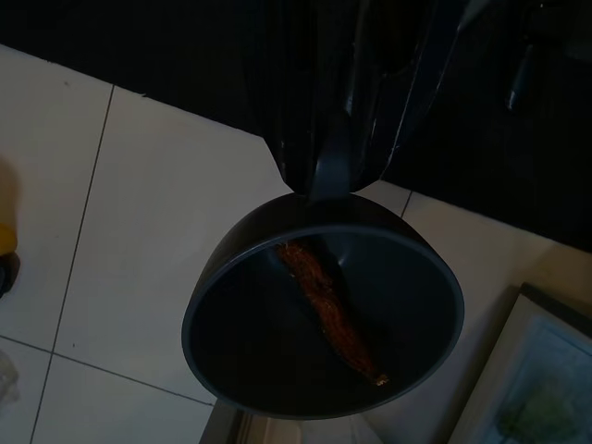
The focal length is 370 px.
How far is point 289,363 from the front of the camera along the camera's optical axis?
19.0 centimetres

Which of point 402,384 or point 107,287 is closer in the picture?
point 402,384

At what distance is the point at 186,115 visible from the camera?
66.8cm

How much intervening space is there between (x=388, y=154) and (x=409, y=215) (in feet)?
2.194

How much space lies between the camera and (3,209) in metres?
0.707

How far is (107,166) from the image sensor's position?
2.259 feet

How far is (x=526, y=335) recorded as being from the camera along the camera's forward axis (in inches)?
26.48

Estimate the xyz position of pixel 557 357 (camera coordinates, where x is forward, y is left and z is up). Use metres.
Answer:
(0.609, -0.438, -0.216)

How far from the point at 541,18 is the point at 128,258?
856 millimetres

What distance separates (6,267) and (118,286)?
21.3 cm

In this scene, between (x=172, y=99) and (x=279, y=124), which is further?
(x=172, y=99)

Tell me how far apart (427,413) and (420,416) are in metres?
0.019

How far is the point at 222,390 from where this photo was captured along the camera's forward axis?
0.157 m

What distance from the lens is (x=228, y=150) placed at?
2.231 feet

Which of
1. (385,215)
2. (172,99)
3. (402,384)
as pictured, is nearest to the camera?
(385,215)

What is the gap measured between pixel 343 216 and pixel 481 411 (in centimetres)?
82.8

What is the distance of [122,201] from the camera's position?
703 millimetres

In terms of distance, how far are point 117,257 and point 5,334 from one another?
305 mm

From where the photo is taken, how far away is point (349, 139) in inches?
3.42

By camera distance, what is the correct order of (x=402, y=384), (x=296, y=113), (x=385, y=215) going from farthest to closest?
1. (x=402, y=384)
2. (x=385, y=215)
3. (x=296, y=113)

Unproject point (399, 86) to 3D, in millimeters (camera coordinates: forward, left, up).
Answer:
(70, -20, 27)

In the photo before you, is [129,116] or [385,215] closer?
[385,215]

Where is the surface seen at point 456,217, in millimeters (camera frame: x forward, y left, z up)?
(723, -316, 21)
